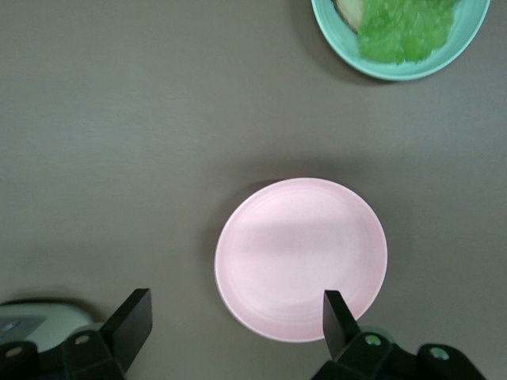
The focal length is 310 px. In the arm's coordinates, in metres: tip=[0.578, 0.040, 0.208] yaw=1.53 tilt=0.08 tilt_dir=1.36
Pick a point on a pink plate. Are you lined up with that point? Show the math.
Pink plate: at (305, 237)
Going straight down, the gripper lands at: (234, 231)
Error right in the picture ≈ 0.085 m
Error up in the picture ≈ -0.014 m
Picture right, in the arm's axes = (cos(yaw), sin(yaw)) = (cos(1.53), sin(1.53)) = (0.041, 0.999)
Picture up, in the arm's axes = (-sin(yaw), cos(yaw)) = (-0.999, 0.041)
Move = error right × picture right + error up × picture up = 0.085 × (0.041, 0.999) + (-0.014) × (-0.999, 0.041) = (0.017, 0.084) m
Goal = tip + move = (0.578, 0.040) + (0.017, 0.084) = (0.595, 0.124) m
Distance to move = √(0.017² + 0.084²) = 0.086 m
Lined up (within 0.02 m)? 0.086 ≥ 0.02, so no
